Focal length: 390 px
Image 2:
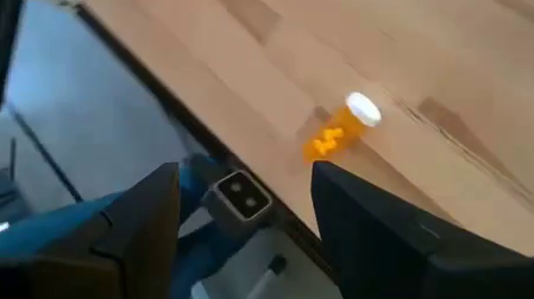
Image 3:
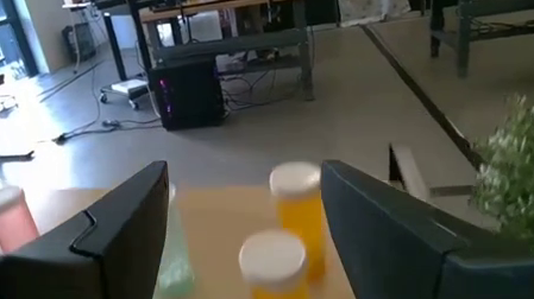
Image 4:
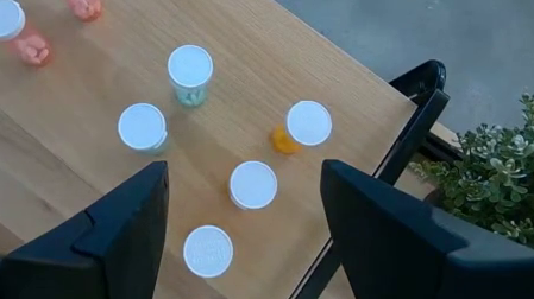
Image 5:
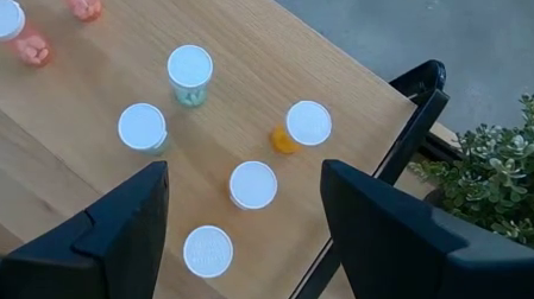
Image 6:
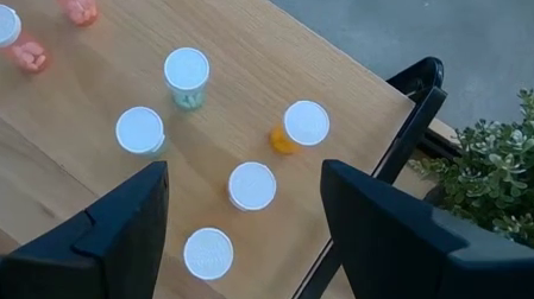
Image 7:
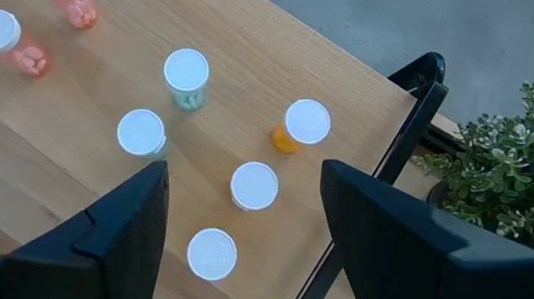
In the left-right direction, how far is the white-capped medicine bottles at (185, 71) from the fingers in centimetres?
2.7 cm to the left

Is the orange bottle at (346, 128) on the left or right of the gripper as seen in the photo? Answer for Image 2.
Right

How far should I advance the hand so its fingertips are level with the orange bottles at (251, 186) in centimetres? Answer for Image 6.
About 8.9 cm

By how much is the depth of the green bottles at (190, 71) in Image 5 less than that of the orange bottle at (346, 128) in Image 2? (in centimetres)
6.8 cm

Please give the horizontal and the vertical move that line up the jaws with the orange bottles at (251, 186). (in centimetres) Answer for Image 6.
1.0 cm to the right, 5.9 cm down

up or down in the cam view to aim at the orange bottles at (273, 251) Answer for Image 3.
Down

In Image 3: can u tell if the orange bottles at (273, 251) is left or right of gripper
Right

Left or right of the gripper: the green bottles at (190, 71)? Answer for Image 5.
Left

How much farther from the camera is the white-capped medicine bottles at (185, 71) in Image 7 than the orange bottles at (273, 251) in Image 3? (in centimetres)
6.9 cm

